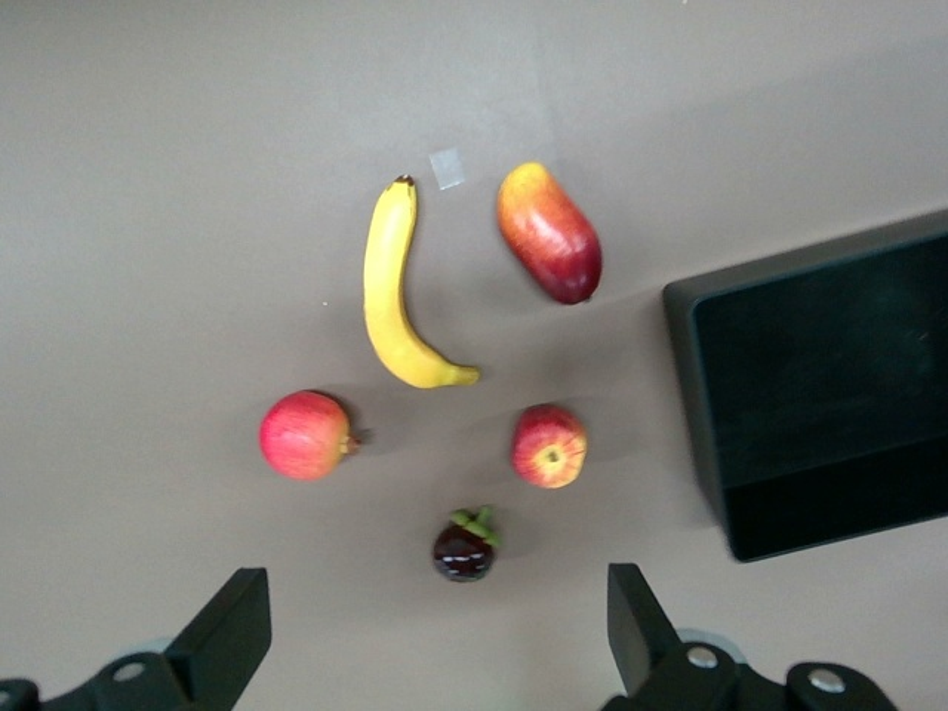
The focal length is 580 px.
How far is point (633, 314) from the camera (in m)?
0.525
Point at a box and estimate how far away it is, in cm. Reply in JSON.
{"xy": [698, 371], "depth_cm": 45.0}
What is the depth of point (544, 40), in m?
0.458
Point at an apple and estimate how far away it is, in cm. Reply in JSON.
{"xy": [551, 443], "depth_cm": 49.8}
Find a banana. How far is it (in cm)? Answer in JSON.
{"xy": [387, 289], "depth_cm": 48.5}
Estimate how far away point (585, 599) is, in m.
0.615
